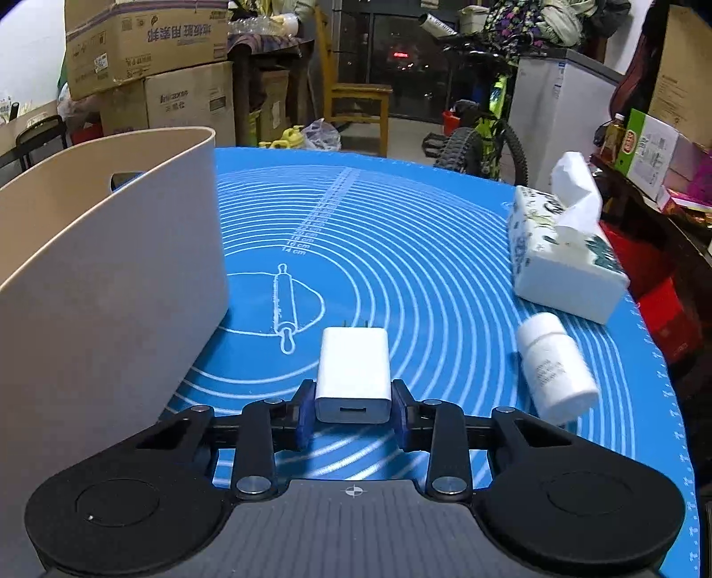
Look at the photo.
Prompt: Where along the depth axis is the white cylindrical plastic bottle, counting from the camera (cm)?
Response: around 15 centimetres

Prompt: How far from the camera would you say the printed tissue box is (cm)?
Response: around 21 centimetres

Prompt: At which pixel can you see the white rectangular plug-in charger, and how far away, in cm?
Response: 354,371, 13 centimetres

